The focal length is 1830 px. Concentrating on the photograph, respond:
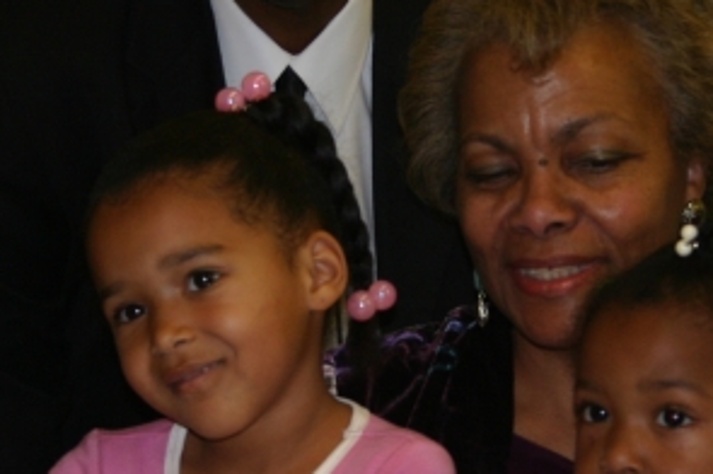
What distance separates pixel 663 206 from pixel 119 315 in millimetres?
637

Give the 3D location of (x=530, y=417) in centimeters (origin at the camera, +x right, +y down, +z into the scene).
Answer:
(20, 21, 216)

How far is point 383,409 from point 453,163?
12.5 inches

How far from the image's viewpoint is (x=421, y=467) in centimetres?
184

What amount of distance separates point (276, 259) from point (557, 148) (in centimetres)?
38

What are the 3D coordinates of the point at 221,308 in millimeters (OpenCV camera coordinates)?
(-135, 71, 1842)

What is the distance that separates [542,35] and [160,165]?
0.48 metres

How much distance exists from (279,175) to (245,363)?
0.23m

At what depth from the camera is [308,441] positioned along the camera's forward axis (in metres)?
1.91

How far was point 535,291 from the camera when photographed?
206 cm

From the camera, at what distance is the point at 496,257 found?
2103 mm

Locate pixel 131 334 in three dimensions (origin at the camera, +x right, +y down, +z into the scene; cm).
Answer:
(-23, 10, 185)

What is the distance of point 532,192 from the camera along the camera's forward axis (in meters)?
2.06

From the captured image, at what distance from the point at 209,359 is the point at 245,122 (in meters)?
0.32

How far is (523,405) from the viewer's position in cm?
216

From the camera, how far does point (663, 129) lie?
212 centimetres

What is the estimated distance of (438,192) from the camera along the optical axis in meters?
2.25

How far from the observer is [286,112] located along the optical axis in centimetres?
212
